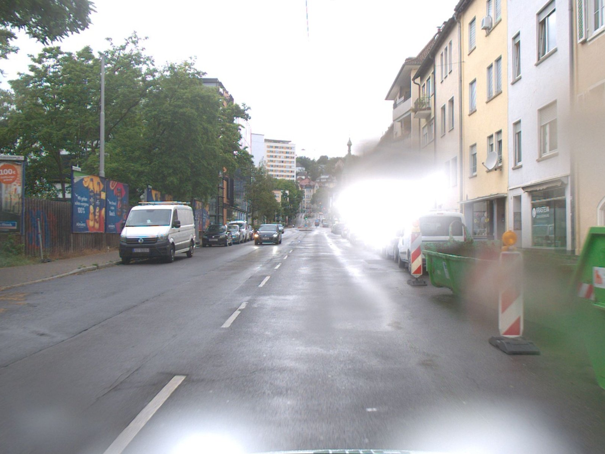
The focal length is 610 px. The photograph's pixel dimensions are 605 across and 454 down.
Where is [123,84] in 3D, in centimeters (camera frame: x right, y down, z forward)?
(-1208, -918, 4183)

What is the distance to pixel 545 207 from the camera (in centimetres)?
2109

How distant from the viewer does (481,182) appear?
95.2 feet

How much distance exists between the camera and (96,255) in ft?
86.6

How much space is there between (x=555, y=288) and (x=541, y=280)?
0.27 metres

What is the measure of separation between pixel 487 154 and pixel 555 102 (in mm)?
7715

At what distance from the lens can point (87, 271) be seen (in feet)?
63.4

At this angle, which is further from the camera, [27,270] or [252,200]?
[252,200]

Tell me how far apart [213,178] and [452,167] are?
17.5 m

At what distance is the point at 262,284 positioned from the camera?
48.4 ft

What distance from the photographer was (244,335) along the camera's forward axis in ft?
26.2

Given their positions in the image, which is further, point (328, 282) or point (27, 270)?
point (27, 270)

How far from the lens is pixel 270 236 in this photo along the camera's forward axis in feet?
148

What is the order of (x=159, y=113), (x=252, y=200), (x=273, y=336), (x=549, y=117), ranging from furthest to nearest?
(x=252, y=200) → (x=159, y=113) → (x=549, y=117) → (x=273, y=336)

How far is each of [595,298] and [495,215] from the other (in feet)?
71.1

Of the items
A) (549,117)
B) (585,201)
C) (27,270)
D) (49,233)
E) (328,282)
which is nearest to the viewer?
(328,282)

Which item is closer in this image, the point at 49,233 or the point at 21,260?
the point at 21,260

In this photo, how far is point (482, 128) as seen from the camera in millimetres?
28678

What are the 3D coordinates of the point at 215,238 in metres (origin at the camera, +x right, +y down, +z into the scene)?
(-5.66, 0.70, 40.12)

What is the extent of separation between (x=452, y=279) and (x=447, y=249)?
1644 millimetres

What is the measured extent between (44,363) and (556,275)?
6243mm

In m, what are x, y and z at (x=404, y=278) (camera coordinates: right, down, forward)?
(2.69, 1.30, 15.99)

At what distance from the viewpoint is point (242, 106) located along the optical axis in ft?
186
